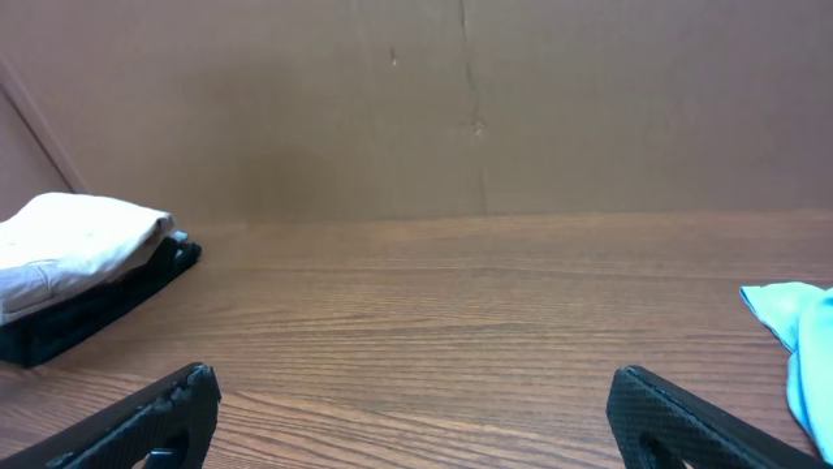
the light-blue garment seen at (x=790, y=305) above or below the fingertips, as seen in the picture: Above.
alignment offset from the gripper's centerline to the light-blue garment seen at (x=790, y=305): Right: 31.8 centimetres; down: 13.2 centimetres.
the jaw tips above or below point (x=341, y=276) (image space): Below.
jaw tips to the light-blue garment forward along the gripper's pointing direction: 22.7 centimetres.
